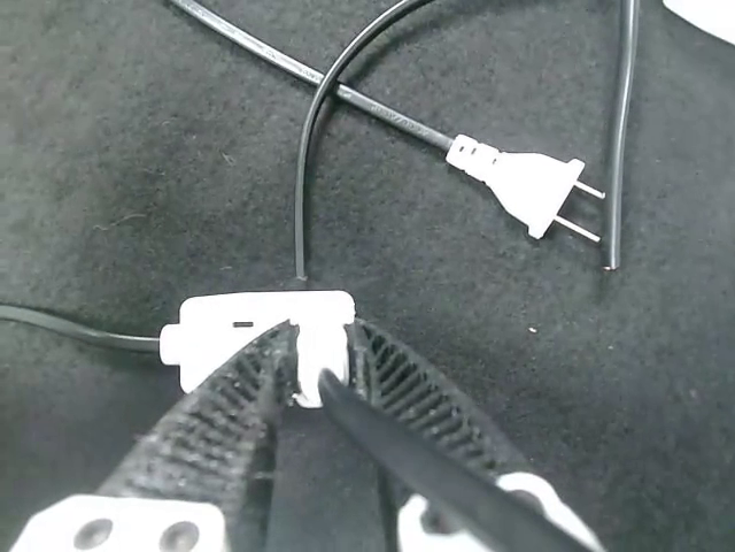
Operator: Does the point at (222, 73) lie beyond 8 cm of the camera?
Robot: yep
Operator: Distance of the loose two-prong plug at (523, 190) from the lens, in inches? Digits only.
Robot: 6.2
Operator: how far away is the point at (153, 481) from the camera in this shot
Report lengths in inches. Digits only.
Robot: 3.3
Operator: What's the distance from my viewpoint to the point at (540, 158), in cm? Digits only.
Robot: 15.7
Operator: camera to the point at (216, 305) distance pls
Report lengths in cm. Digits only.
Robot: 14.9
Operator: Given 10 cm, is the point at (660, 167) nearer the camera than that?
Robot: nope
